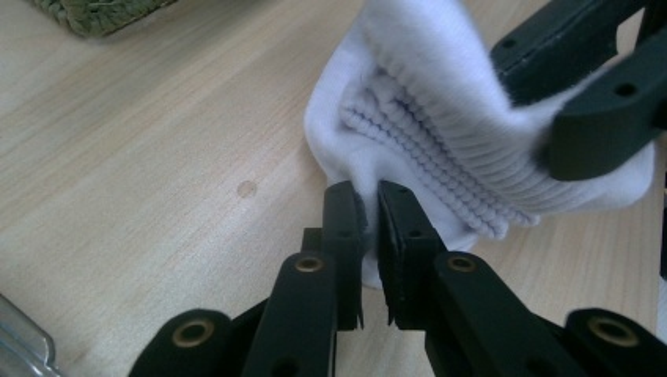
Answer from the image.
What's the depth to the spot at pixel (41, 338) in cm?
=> 7.9 centimeters
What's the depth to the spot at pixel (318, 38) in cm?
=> 15.1 centimeters
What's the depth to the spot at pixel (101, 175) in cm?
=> 10.1 centimeters
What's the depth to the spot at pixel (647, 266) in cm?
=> 14.2 centimeters
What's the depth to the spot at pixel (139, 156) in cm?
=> 10.6 centimeters
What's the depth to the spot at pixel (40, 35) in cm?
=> 11.6 centimeters
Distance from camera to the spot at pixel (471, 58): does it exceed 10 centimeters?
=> no
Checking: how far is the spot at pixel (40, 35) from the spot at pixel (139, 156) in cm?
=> 5.8 centimeters
